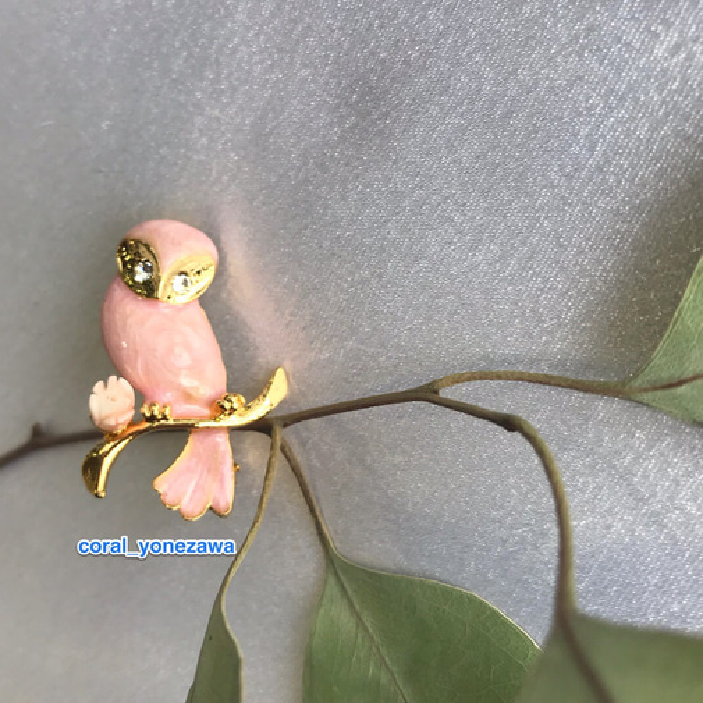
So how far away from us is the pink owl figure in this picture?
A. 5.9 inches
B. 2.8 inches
A. 5.9 inches
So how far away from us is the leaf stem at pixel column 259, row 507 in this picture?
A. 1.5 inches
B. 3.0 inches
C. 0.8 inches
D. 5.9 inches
D. 5.9 inches
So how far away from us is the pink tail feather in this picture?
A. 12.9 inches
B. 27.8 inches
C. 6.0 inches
C. 6.0 inches
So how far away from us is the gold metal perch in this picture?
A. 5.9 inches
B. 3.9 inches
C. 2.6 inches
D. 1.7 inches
A. 5.9 inches
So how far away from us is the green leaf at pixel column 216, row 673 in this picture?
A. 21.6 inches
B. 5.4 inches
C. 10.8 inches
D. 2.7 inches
B. 5.4 inches
